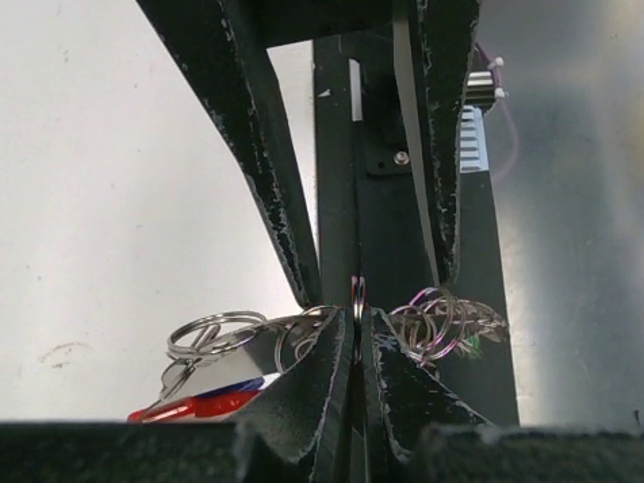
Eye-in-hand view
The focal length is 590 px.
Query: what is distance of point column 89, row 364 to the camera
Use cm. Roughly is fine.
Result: 53
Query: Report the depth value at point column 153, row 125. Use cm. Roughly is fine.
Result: 60
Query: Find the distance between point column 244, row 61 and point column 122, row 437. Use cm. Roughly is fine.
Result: 10
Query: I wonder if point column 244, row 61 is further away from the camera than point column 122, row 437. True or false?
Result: True
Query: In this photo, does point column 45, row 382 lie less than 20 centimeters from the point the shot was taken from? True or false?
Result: False
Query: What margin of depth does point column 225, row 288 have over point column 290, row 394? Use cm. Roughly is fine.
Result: 45
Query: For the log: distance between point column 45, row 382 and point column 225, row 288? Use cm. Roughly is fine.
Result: 17
